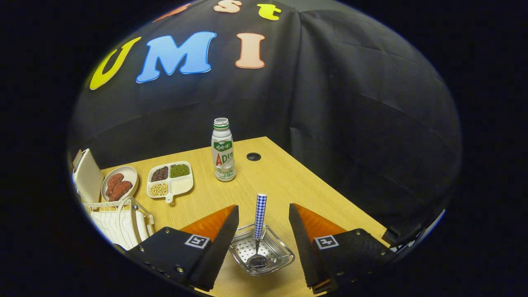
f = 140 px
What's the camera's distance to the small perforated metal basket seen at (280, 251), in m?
0.185 metres.
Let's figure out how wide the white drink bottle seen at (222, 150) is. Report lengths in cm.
5.4 centimetres.
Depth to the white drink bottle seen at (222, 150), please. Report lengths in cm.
31.0 centimetres.
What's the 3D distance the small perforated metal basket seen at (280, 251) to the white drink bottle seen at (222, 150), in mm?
282 millimetres.
